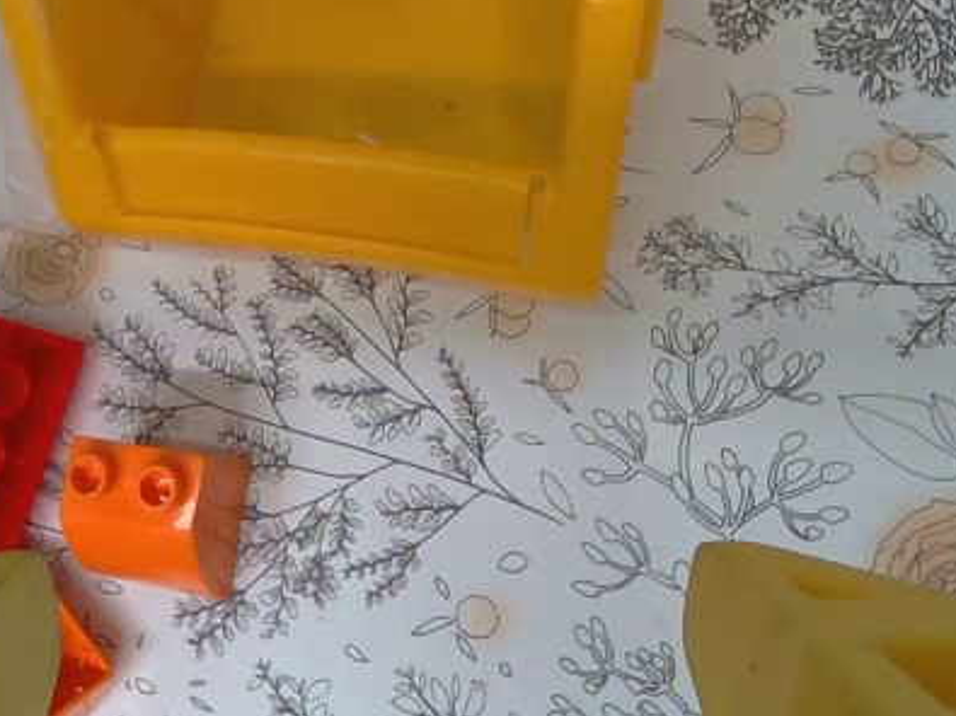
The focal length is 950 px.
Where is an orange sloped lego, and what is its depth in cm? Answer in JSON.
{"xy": [151, 511], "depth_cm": 19.4}
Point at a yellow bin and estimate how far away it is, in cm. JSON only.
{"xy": [415, 110], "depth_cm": 23.2}
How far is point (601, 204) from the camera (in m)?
0.17
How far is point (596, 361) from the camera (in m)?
0.21
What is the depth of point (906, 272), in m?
0.20
